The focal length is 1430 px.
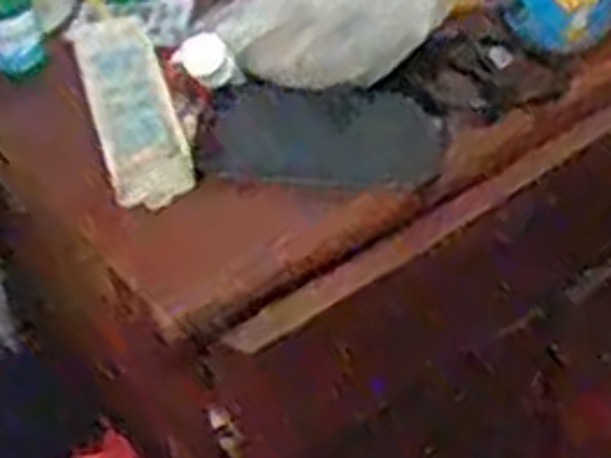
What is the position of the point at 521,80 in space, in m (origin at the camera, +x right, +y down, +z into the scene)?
(0.151, -0.104, 1.003)

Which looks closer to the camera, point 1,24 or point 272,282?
point 272,282

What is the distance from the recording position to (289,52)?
94.0 cm

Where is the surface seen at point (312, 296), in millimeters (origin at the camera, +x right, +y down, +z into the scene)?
(4, 42, 897)

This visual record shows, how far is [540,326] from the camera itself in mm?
1035

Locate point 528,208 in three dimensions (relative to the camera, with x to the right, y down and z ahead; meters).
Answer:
(0.152, -0.014, 0.978)

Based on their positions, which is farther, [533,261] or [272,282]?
[533,261]

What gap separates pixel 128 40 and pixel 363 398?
0.304 meters

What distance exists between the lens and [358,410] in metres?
1.001

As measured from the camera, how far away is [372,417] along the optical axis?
100.9cm

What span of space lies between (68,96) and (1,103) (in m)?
0.060

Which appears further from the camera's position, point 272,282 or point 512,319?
point 512,319

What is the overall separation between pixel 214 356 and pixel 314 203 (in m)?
0.119

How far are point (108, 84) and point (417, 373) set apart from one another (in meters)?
0.292

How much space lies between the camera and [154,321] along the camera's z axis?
34.13 inches

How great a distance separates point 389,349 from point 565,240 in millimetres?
150

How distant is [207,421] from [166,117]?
0.202m

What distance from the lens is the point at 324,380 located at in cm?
96.8

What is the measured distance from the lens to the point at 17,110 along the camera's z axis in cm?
93.9

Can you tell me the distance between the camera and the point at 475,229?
3.139ft

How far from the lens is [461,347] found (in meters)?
1.008
